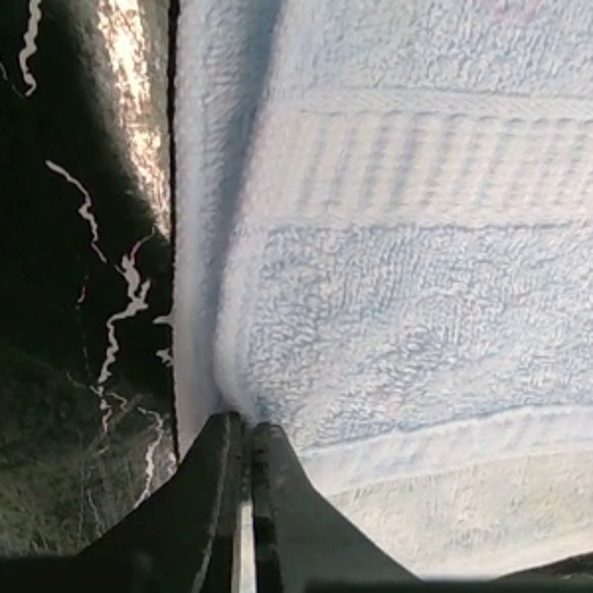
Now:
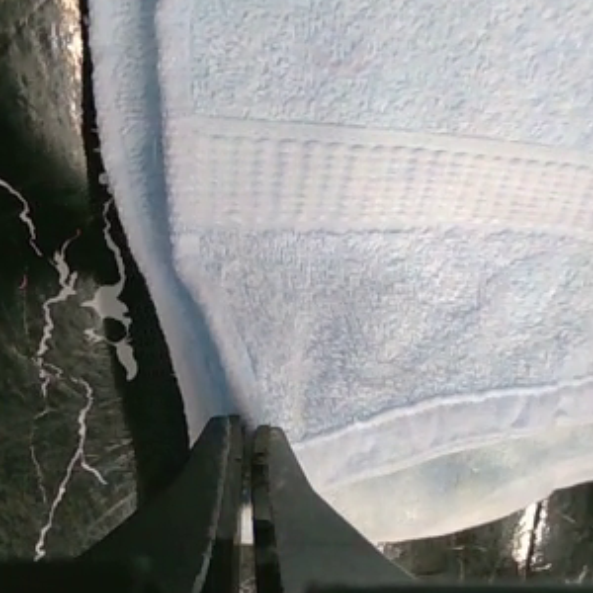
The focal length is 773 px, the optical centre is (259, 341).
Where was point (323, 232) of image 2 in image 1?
[453, 227]
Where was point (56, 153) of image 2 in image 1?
[129, 129]
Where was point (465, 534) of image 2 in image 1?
[571, 562]
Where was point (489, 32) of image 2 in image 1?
out of view
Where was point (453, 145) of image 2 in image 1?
out of view
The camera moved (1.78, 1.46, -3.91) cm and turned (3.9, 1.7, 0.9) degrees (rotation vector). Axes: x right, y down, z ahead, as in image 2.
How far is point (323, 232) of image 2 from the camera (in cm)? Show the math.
Same point in image 1: (453, 227)
Lens distortion: small
Corrected for the turn = (453, 227) rotated by (-3.9, -1.7, -0.9) degrees = (426, 278)
Disparity in x = 426 - 323 = 103 px
Pixels from centre = 426 - 259 = 167 px
Depth = (focal length × move right - pixels from centre × move ahead) / disparity = (773 × 1.78 - 167 × (-3.91)) / 103 = (1375.94 - (-652.97)) / 103 = 2028.91 / 103 = 19.7 cm
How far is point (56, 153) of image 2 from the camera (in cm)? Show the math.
Same point in image 1: (129, 129)
Lens distortion: small
Corrected for the turn = (129, 129) rotated by (-3.9, -1.7, -0.9) degrees = (105, 186)
Disparity in x = 105 - 56 = 49 px
Pixels from centre = 105 - 259 = -154 px
Depth = (focal length × move right - pixels from centre × move ahead) / disparity = (773 × 1.78 - (-154) × (-3.91)) / 49 = (1375.94 - 602.14) / 49 = 773.8 / 49 = 15.8 cm
